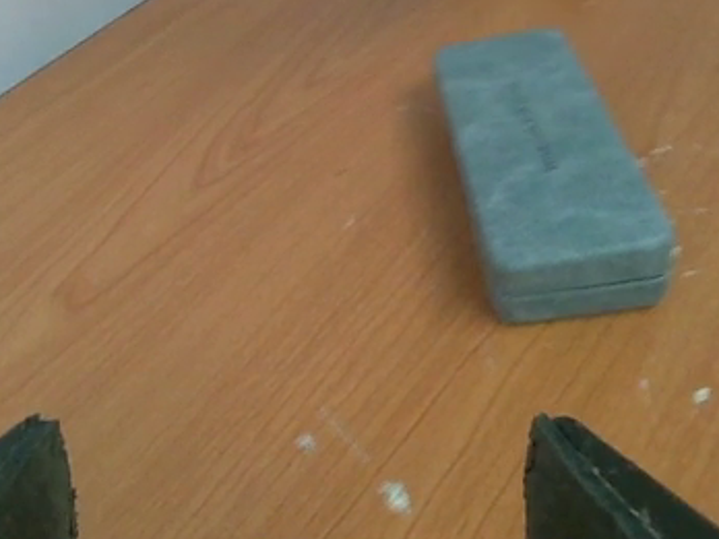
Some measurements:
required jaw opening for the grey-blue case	6.8cm
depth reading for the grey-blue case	29.7cm
